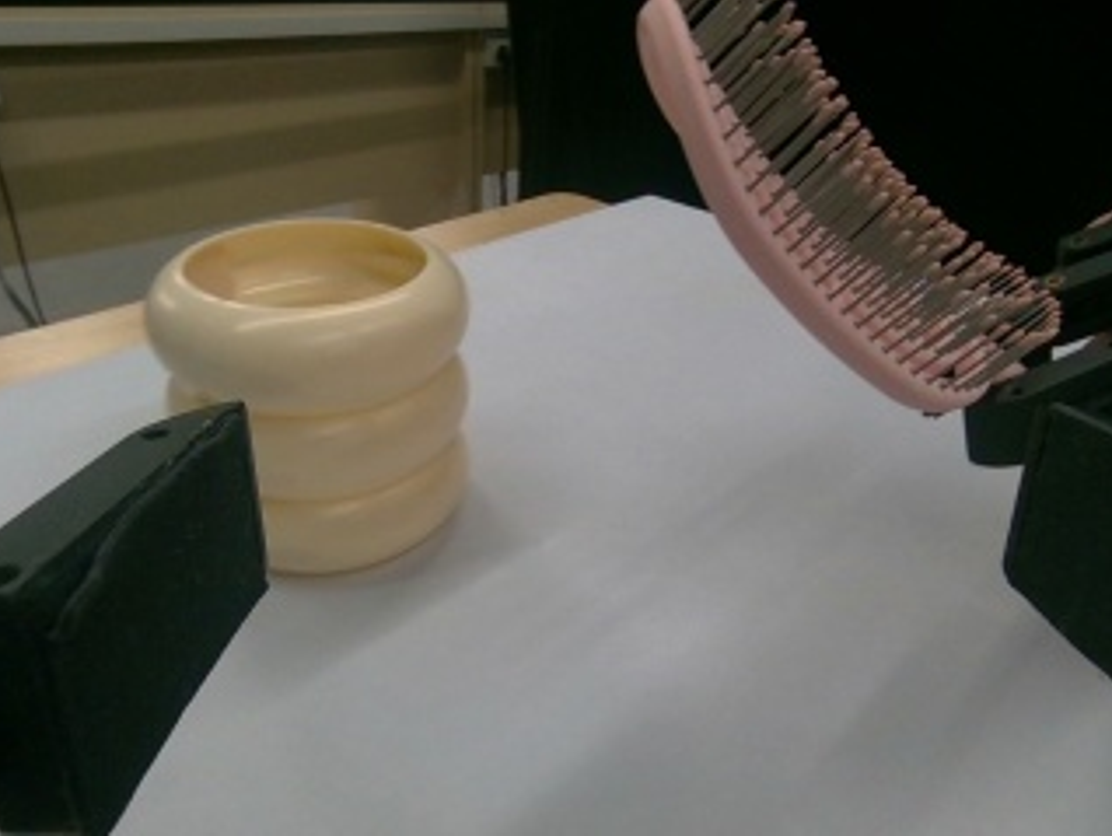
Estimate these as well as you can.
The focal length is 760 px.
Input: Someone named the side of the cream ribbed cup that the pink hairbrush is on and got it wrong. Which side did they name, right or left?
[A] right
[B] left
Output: B
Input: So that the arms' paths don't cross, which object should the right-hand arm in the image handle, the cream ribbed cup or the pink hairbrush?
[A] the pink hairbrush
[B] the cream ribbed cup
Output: A
